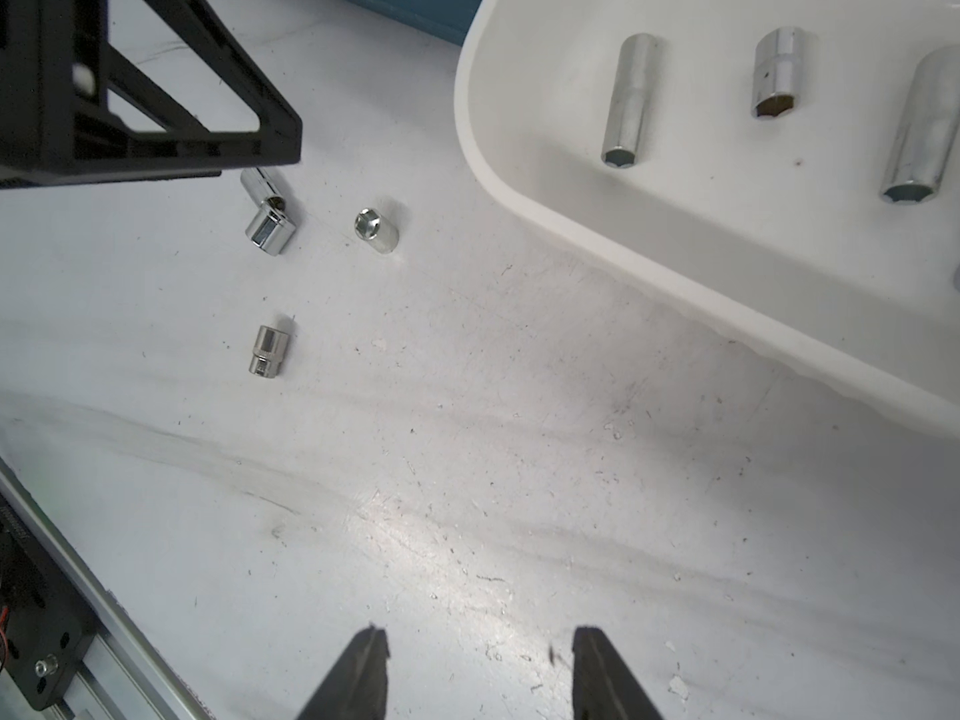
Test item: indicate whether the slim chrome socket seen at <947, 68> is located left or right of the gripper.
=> Right
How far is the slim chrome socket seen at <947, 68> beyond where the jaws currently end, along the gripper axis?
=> 0.141 m
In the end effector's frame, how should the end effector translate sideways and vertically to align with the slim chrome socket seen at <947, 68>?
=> 0.173 m right and 0.116 m up
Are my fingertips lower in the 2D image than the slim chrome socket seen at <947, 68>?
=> Yes
